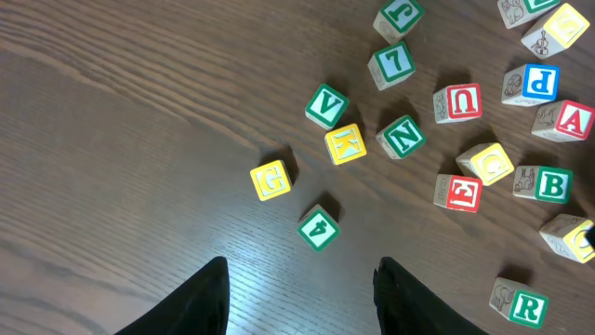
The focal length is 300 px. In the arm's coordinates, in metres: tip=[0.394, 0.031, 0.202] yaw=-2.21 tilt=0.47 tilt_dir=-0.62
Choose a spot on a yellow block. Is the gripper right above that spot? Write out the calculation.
Yellow block: pixel (270, 175)
Going straight down, the gripper lands at: (300, 204)
Gap right in the image ~ -0.027 m
Gap up in the image ~ 0.030 m
Image right, in the arm's axes = (cos(yaw), sin(yaw)) = (cos(-2.21), sin(-2.21)) = (-0.597, -0.803)
Image up, in the arm's axes = (-sin(yaw), cos(yaw)) = (0.803, -0.597)
Move = gap right * image right + gap up * image up = -0.027 * (-0.597, -0.803) + 0.030 * (0.803, -0.597) = (0.040, 0.004) m
New position = tip + move = (0.394, 0.031) + (0.040, 0.004) = (0.434, 0.035) m
Length of the move = sqrt(0.040**2 + 0.004**2) = 0.040 m
Lined up (within 0.02 m)? 0.040 >= 0.02, so no
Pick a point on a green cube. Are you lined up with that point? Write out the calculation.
Green cube: pixel (319, 231)
Going straight down, the gripper lands at: (300, 204)
Gap right in the image ~ 0.018 m
Gap up in the image ~ -0.021 m
Image right, in the arm's axes = (cos(yaw), sin(yaw)) = (cos(-2.21), sin(-2.21)) = (-0.597, -0.803)
Image up, in the arm's axes = (-sin(yaw), cos(yaw)) = (0.803, -0.597)
Move = gap right * image right + gap up * image up = 0.018 * (-0.597, -0.803) + (-0.021) * (0.803, -0.597) = (-0.028, -0.002) m
New position = tip + move = (0.394, 0.031) + (-0.028, -0.002) = (0.366, 0.029) m
Length of the move = sqrt((-0.028)**2 + (-0.002)**2) = 0.028 m
Lined up (within 0.02 m)? 0.028 >= 0.02, so no
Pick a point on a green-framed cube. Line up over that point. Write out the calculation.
Green-framed cube: pixel (329, 102)
Going straight down, the gripper lands at: (300, 204)
Gap right in the image ~ 0.025 m
Gap up in the image ~ 0.095 m
Image right, in the arm's axes = (cos(yaw), sin(yaw)) = (cos(-2.21), sin(-2.21)) = (-0.597, -0.803)
Image up, in the arm's axes = (-sin(yaw), cos(yaw)) = (0.803, -0.597)
Move = gap right * image right + gap up * image up = 0.025 * (-0.597, -0.803) + 0.095 * (0.803, -0.597) = (0.061, -0.077) m
New position = tip + move = (0.394, 0.031) + (0.061, -0.077) = (0.455, -0.046) m
Length of the move = sqrt(0.061**2 + (-0.077)**2) = 0.098 m
Lined up already (within 0.02 m)? 0.098 >= 0.02, so no
